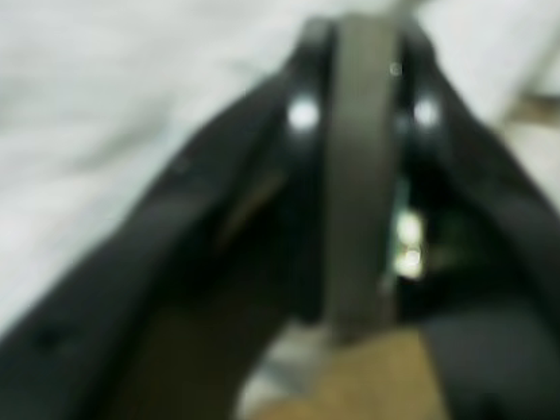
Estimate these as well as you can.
Is point <348, 110> farther from the camera than point <135, 26>, or is it the other way around?
Answer:
Point <135, 26>.
How far apart are point <123, 324> and point <525, 137> in real space, point to point (centimeters)? Roughly is fine. Spell it out.
Answer:
Seventeen centimetres.
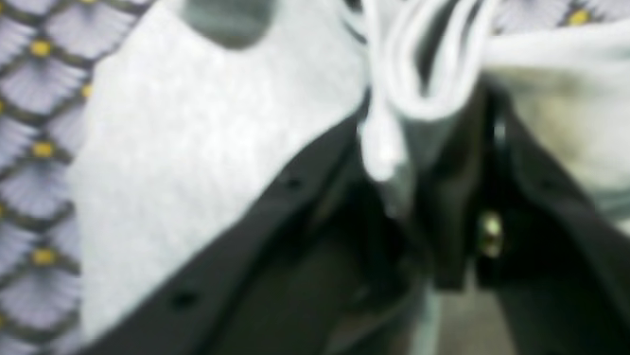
Is point <44, 193> farther from the camera than point <180, 227>, or is it the other way around?
Answer:
Point <44, 193>.
How far apart are point <96, 140> and point <92, 283> in real space, point to point (centimeters)? Roughly is fine. Spell it out.
Answer:
Five centimetres.
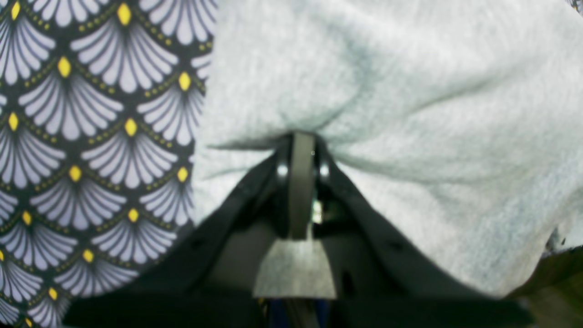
Is point <62, 165> farther from the camera than point <421, 229>, or is it the other way around?
Answer:
Point <421, 229>.
How far apart are point <565, 18> and point <62, 165> in real space, point to point (centimeters)? Roughly is fine. Spell it out.
Answer:
Twenty-three centimetres.
